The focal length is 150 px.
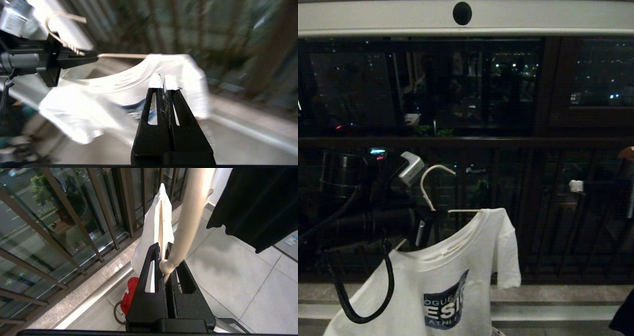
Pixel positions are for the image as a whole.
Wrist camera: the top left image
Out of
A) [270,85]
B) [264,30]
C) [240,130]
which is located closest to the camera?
[264,30]

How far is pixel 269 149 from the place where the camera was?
1.027 m

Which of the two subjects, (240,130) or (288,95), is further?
(240,130)

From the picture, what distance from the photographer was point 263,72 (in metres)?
0.720

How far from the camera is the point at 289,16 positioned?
0.474 meters

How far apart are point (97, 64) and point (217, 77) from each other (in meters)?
1.348

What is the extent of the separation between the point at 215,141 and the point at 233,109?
1.040ft

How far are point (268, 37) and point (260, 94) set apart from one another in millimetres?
421

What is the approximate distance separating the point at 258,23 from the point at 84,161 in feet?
5.243

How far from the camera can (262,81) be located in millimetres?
768

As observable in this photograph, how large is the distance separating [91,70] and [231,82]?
1.525 meters

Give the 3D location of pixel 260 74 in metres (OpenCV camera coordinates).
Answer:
(0.550, -0.049, 0.742)

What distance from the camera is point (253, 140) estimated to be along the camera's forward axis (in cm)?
108.1

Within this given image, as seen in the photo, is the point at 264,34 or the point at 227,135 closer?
the point at 264,34

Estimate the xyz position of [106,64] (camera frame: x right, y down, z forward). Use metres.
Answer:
(-0.497, -0.226, 1.688)

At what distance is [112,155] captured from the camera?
1.310 meters

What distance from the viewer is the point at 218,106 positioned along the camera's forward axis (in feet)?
3.359

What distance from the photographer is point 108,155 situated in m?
1.322

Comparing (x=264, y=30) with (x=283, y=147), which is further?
(x=283, y=147)

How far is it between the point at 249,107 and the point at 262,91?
6.02 inches

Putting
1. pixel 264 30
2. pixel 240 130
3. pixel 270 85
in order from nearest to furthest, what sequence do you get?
pixel 264 30, pixel 270 85, pixel 240 130

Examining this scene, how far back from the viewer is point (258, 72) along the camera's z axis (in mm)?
735

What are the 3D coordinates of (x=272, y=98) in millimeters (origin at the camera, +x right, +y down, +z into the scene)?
(696, 80, 840)
